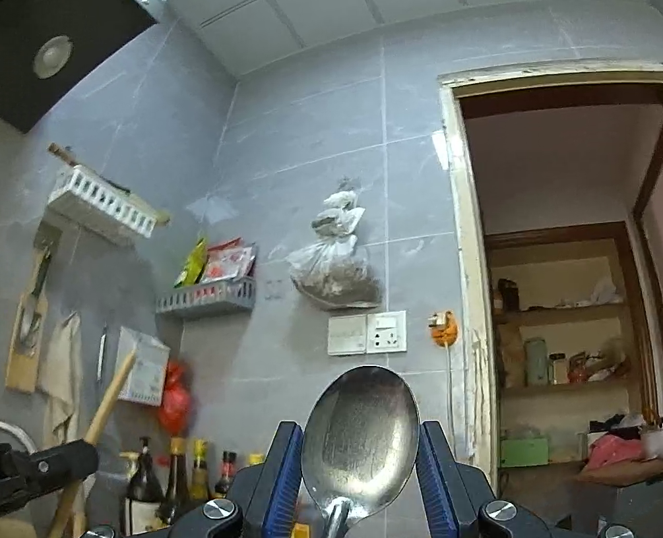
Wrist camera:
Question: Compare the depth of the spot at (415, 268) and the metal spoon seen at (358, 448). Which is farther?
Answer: The spot at (415, 268)

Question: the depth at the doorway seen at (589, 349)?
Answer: Roughly 176.1 centimetres

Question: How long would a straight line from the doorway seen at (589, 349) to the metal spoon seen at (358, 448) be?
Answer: Roughly 214.3 centimetres

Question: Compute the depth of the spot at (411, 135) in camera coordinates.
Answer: Roughly 101.3 centimetres

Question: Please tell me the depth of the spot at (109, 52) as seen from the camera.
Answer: Roughly 53.3 centimetres

